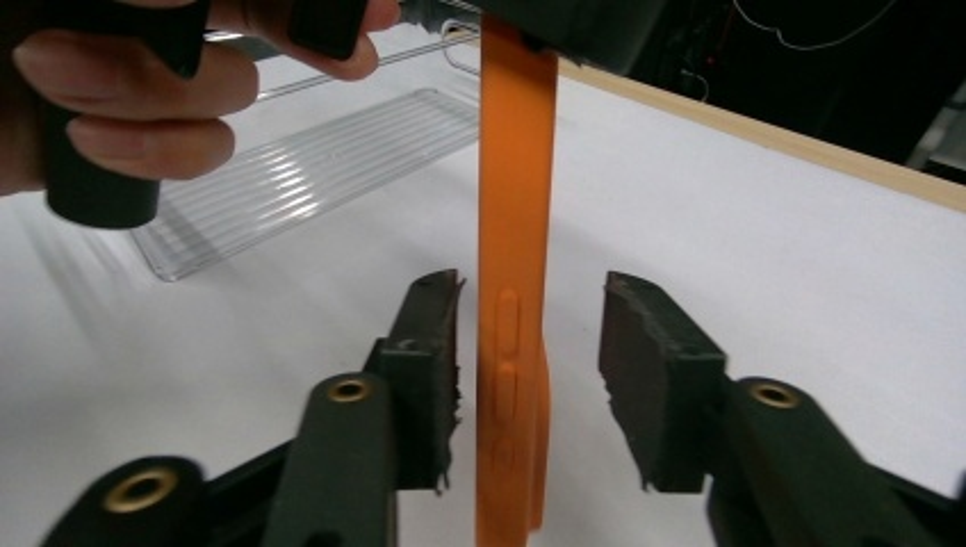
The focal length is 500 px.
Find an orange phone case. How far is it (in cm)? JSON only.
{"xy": [518, 85], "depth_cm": 7.1}
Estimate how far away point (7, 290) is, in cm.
23.2
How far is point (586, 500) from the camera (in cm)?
16.5
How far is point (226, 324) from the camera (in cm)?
21.9
